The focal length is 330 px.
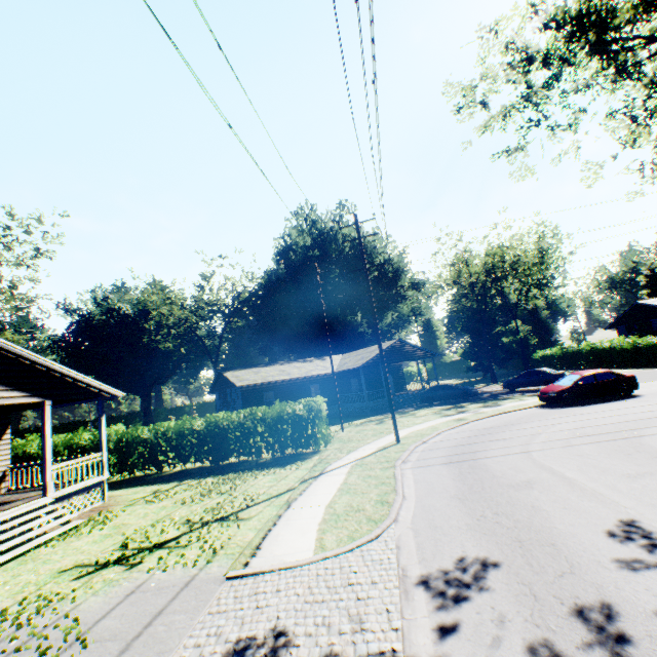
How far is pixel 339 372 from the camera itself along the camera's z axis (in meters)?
34.1

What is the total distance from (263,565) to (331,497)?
11.5ft

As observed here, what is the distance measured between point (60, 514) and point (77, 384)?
4.90 m

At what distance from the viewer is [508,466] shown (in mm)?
10156

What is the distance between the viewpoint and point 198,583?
6445 millimetres

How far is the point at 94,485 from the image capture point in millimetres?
13805

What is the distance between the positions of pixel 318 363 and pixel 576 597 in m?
32.8

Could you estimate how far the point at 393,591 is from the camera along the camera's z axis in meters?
5.18

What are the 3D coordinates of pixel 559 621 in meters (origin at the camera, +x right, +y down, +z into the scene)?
(2.91, 3.69, 4.13)

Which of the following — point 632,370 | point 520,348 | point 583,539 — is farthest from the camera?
point 520,348

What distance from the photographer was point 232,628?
4969 mm

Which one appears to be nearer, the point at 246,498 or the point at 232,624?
the point at 232,624

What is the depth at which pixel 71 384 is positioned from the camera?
44.3 ft

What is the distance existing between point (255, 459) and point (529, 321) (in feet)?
219

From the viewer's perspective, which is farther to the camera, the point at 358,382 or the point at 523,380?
the point at 358,382

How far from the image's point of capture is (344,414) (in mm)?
33750

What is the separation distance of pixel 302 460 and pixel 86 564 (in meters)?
9.02

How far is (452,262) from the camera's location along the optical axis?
40875 mm

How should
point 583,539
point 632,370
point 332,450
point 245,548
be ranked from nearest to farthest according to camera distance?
point 583,539 < point 245,548 < point 332,450 < point 632,370

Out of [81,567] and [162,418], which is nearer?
[81,567]

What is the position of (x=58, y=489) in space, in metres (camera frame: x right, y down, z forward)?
(-11.02, 6.55, 13.38)

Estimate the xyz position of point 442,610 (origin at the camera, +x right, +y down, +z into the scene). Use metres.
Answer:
(1.61, 3.97, 4.63)

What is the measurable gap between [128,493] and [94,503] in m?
1.47
